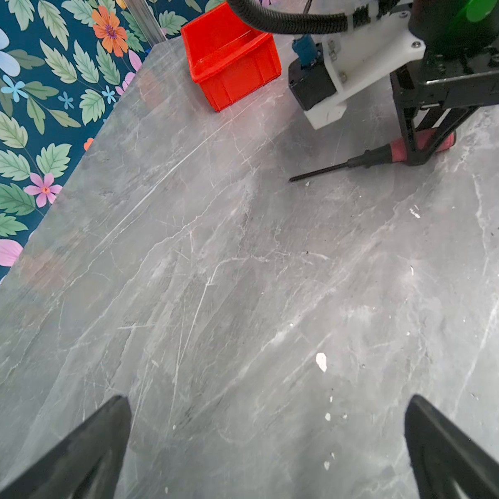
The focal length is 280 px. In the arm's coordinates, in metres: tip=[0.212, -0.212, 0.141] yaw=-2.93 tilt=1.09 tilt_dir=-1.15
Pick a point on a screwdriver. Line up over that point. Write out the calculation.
Screwdriver: at (369, 159)
Spot straight below the gripper: (345, 426)
Error right in the image ≈ 0.059 m
Error up in the image ≈ 0.216 m
Image right, in the arm's axes = (cos(yaw), sin(yaw)) = (cos(-2.93), sin(-2.93)) = (-0.978, -0.210)
Image up, in the arm's axes = (-sin(yaw), cos(yaw)) = (0.210, -0.978)
Move = error right × image right + error up × image up = 0.059 × (-0.978, -0.210) + 0.216 × (0.210, -0.978) = (-0.012, -0.224) m
Target = tip + move = (0.212, -0.212) + (-0.012, -0.224) = (0.200, -0.436) m
Length of the move = √((-0.012)² + (-0.224)²) = 0.224 m
Lined up already (within 0.02 m)? 0.224 ≥ 0.02, so no
